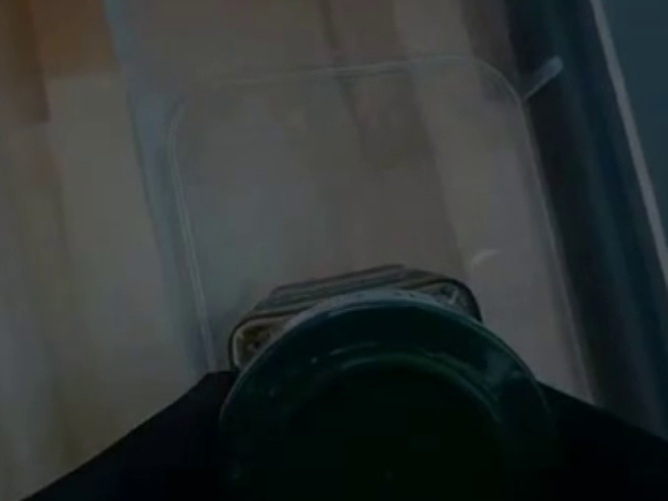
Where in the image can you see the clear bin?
[354,150]

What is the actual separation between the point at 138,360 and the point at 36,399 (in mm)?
30

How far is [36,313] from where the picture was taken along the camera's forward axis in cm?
18.0

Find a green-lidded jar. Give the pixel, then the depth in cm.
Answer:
[378, 448], 7.9 cm

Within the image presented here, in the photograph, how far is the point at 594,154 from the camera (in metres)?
0.206

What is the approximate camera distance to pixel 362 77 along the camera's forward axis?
0.216m

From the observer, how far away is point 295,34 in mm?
213

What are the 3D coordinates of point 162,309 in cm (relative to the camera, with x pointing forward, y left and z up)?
(18.8, 5.1, -1.8)

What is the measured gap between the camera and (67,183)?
188mm

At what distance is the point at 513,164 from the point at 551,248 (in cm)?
3.2

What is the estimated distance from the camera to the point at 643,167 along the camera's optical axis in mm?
194

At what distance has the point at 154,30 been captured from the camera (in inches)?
7.98

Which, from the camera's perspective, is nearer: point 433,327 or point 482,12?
point 433,327

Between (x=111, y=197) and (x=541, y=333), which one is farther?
(x=541, y=333)

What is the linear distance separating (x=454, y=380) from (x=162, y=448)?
1.46 inches

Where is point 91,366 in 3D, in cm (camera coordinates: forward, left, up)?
(18.0, 7.0, -3.3)

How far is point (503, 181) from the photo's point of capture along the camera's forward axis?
8.73 inches

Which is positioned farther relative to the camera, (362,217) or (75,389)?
(362,217)
